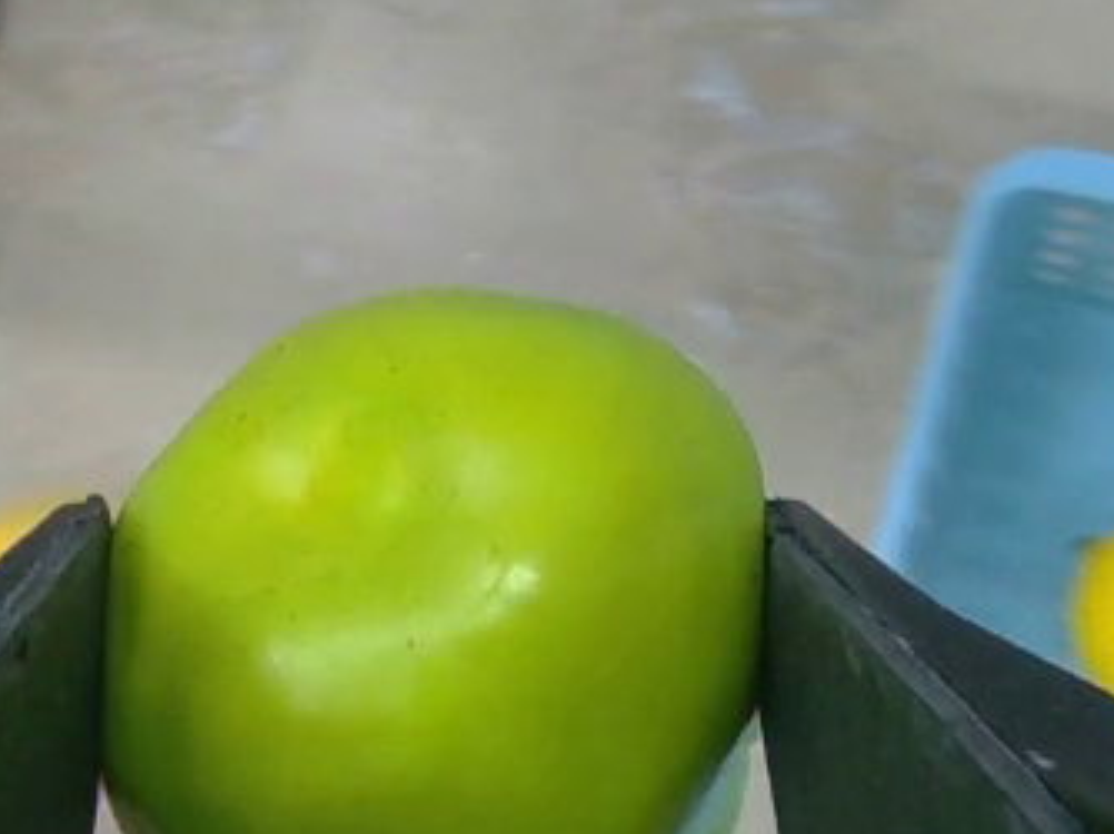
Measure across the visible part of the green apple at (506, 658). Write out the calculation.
Physical size ≈ 5.7 cm
Endpoints: (111, 642), (754, 669)
Apparent size = sqrt((754 - 111)^2 + (669 - 642)^2) = 644 px
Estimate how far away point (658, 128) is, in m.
0.452
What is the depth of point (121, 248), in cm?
49.3
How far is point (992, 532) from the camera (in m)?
0.395
